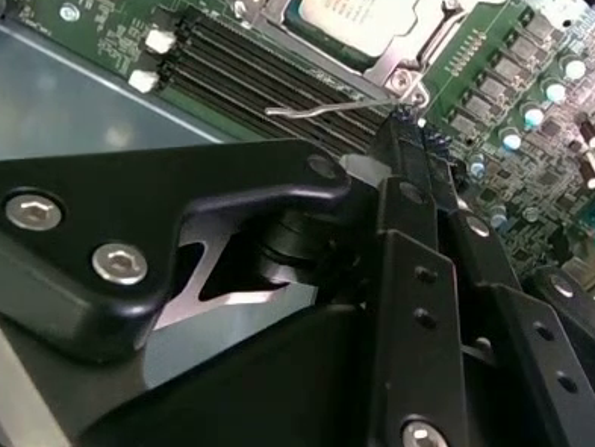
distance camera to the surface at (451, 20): 231 mm
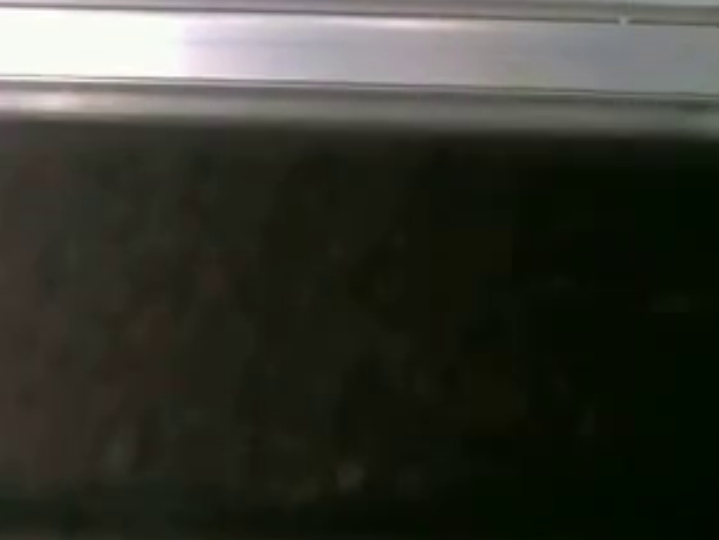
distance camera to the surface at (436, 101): 203 mm
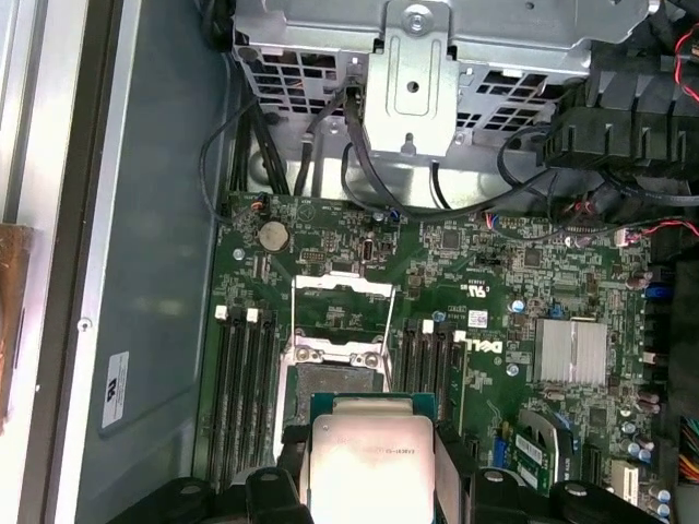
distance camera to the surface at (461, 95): 266 mm
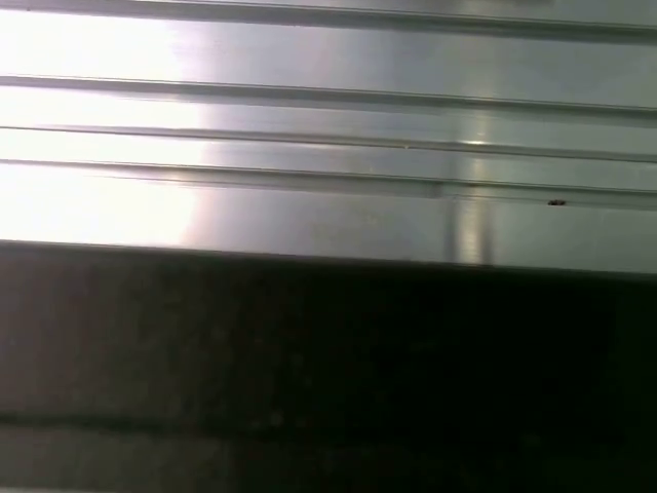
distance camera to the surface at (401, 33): 193 mm
